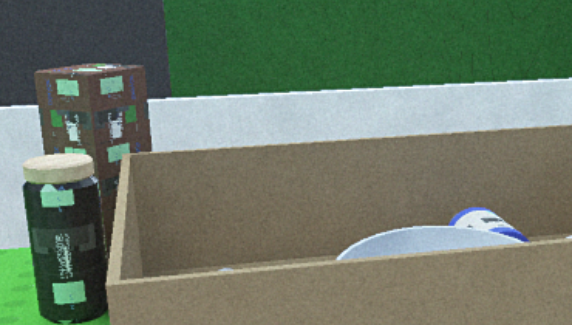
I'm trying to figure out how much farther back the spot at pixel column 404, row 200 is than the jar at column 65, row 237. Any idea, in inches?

6.4in

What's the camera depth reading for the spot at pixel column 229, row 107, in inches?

57.0in

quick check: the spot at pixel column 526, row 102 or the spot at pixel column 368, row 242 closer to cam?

The spot at pixel column 368, row 242

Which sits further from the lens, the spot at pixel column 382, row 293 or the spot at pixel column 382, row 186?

The spot at pixel column 382, row 186

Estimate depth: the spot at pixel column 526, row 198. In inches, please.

40.3in

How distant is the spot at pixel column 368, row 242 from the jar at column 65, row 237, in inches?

9.8in

